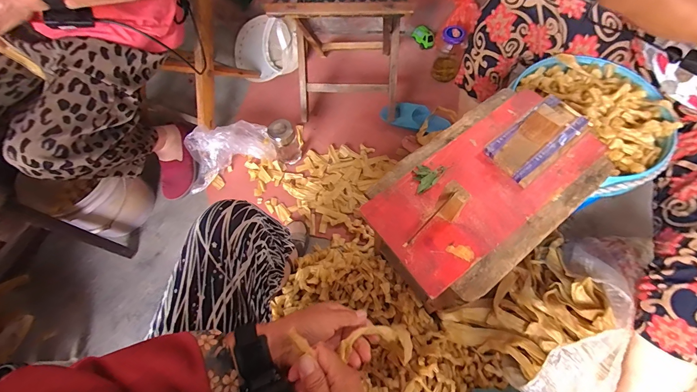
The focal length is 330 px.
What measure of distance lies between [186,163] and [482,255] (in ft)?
2.840

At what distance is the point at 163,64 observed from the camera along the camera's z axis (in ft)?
2.478

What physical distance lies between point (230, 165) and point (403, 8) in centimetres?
66.4

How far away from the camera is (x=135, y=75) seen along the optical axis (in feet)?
2.249

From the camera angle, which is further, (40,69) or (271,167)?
(271,167)

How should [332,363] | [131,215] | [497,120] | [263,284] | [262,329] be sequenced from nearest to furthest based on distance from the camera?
[332,363] → [262,329] → [263,284] → [497,120] → [131,215]

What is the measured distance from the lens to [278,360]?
14.55 inches

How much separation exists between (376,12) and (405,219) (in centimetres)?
53.8

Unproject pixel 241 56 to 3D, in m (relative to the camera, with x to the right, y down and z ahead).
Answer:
(-0.402, -0.526, 1.234)

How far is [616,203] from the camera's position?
980 millimetres

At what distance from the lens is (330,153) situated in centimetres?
104.8

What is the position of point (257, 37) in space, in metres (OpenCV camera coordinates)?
(-0.344, -0.600, 1.235)

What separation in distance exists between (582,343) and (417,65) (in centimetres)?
97.8

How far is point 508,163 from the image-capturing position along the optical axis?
0.501 metres

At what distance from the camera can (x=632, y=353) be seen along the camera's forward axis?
2.085 ft

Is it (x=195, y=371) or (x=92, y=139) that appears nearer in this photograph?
(x=195, y=371)

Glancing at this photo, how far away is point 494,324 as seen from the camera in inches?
31.33

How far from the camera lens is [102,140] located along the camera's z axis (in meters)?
0.700

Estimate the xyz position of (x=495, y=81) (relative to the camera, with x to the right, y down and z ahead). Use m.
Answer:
(0.355, -0.275, 0.789)

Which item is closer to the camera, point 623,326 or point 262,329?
point 262,329

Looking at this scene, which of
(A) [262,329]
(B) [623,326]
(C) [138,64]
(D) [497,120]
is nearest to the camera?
(A) [262,329]

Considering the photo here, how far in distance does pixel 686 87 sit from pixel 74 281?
4.834 feet

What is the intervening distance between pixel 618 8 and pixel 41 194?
1.271 metres
